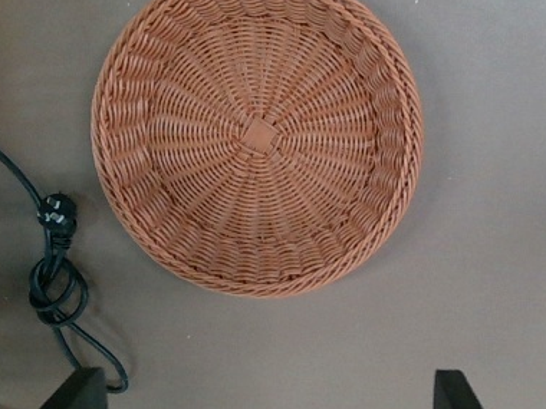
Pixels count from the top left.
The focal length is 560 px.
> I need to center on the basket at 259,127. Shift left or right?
left
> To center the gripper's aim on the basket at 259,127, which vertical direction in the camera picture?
up
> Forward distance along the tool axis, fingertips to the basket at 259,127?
37cm
